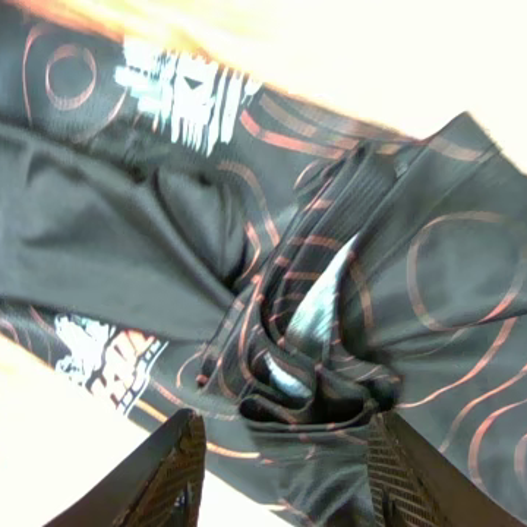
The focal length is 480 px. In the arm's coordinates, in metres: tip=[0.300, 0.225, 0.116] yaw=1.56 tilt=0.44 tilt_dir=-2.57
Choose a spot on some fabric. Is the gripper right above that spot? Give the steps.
Fabric: at (139, 204)
Going straight down, the gripper lands at: (351, 325)
Offset right in the image ~ -0.084 m
Offset up in the image ~ 0.051 m
Image right, in the arm's axes = (cos(yaw), sin(yaw)) = (cos(1.56), sin(1.56)) = (0.011, 1.000)
Image up, in the arm's axes = (-sin(yaw), cos(yaw)) = (-1.000, 0.011)
Move = offset right * image right + offset up * image up = -0.084 * (0.011, 1.000) + 0.051 * (-1.000, 0.011) = (-0.052, -0.083) m
Target = tip + move = (0.300, 0.225) + (-0.052, -0.083) = (0.248, 0.142) m
Distance to move = sqrt((-0.052)**2 + (-0.083)**2) = 0.098 m
Lined up (within 0.02 m)? 0.098 >= 0.02, so no
